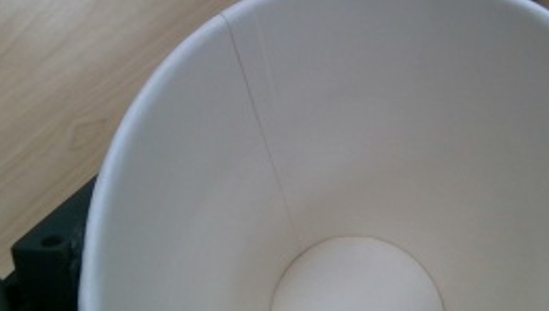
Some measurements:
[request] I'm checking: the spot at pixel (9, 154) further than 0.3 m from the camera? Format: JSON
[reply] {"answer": false}
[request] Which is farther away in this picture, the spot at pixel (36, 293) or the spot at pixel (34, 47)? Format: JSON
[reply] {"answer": "spot at pixel (34, 47)"}
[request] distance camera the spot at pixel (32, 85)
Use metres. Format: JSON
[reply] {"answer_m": 0.24}
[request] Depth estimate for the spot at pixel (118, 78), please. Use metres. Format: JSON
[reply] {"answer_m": 0.25}
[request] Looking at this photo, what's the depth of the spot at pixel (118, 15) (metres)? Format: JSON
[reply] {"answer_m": 0.26}
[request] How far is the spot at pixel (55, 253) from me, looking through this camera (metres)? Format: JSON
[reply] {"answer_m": 0.06}
